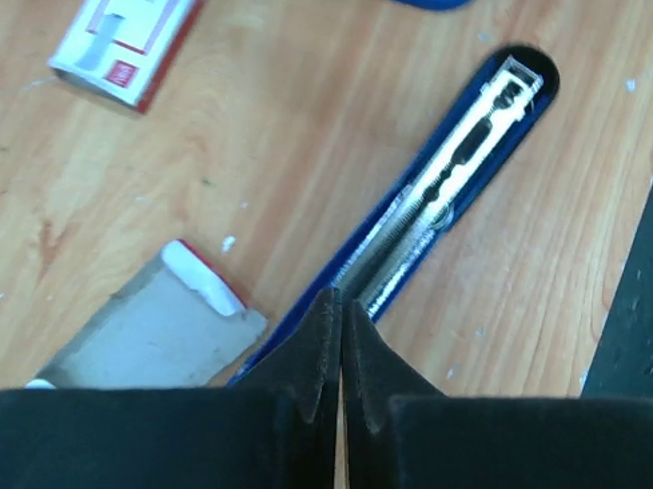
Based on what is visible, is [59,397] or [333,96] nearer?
[59,397]

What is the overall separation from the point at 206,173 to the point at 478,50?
0.384 ft

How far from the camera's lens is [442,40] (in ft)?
0.669

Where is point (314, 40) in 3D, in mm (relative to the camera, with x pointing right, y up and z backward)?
(-5, 82, -209)

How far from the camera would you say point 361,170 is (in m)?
0.198

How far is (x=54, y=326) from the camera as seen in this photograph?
0.199 metres

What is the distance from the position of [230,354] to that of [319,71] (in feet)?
0.374

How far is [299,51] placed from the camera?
0.686 feet

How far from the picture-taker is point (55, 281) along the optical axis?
202 mm

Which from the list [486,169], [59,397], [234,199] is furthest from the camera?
[234,199]

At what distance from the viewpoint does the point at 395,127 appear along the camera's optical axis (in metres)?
0.200

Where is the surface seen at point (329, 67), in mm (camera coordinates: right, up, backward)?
(1, 70, -207)

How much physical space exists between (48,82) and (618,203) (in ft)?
0.755

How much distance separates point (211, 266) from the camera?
0.627 ft

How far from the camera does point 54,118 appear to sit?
0.703ft

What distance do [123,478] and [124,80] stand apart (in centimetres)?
19.6

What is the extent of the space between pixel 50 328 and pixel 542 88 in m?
0.197

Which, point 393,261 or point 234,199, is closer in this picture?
point 393,261

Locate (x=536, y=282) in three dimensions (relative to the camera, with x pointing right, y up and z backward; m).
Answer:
(0.075, -0.014, -0.185)

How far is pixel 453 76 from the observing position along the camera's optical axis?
7.91 inches

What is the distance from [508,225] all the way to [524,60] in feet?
0.187

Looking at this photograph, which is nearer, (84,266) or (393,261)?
(393,261)

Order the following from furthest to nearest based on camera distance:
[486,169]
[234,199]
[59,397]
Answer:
[234,199]
[486,169]
[59,397]
